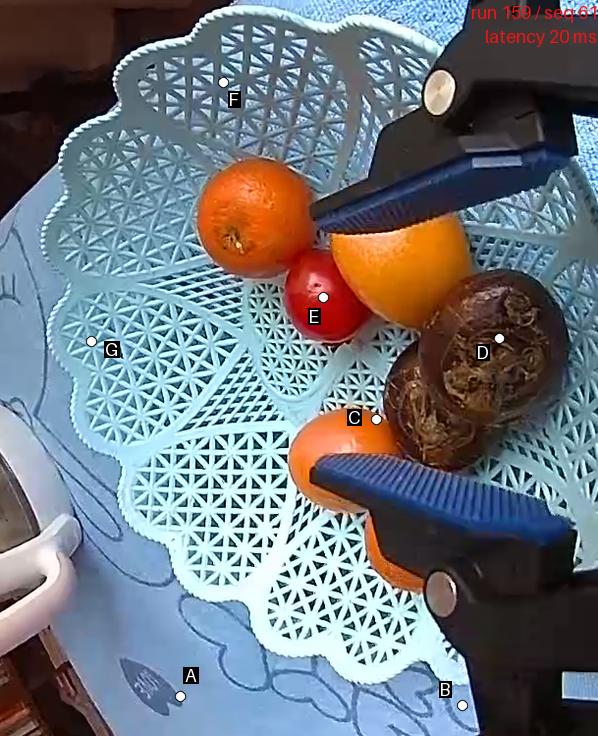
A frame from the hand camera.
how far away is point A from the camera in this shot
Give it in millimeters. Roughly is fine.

410mm

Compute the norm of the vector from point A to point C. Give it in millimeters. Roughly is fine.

334mm

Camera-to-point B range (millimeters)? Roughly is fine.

243mm

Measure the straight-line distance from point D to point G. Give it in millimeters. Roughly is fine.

163mm

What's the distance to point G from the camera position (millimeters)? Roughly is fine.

236mm

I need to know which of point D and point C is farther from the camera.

Point C

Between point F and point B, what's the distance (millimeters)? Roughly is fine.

271mm

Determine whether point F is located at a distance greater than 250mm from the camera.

No

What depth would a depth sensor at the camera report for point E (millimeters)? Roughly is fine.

184mm

